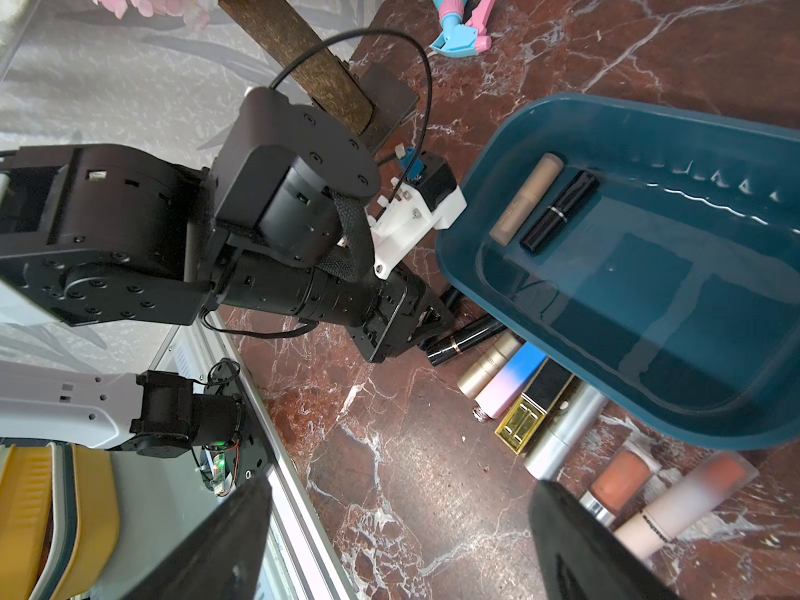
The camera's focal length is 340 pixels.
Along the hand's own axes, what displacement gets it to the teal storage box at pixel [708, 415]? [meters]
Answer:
0.198 metres to the right / 0.069 metres down / 0.101 metres forward.
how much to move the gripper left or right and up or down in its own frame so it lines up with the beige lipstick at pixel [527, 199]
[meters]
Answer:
0.117 metres to the right / 0.028 metres up.
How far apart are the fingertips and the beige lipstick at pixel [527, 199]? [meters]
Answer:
0.280 metres.
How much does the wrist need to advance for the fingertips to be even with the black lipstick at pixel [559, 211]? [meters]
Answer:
0.228 metres.
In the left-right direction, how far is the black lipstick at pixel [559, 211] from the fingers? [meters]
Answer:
0.136 metres to the right.
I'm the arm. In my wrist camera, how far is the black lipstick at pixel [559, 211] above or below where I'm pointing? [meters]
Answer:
0.024 metres up.
